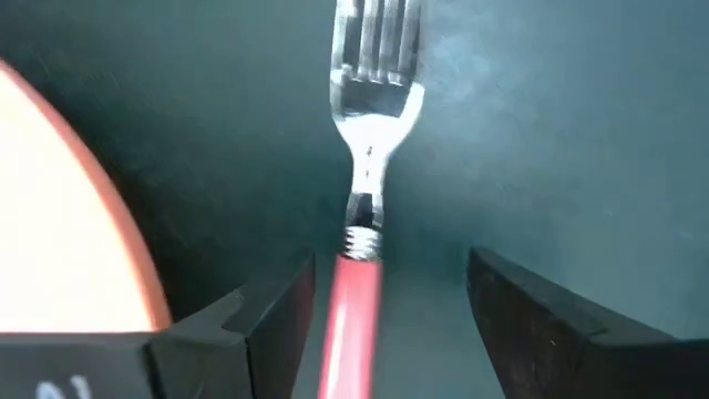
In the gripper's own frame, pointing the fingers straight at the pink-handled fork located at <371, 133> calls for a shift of 0.6cm to the left and 3.5cm up.
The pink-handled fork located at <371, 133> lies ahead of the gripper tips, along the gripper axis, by 2.5cm.
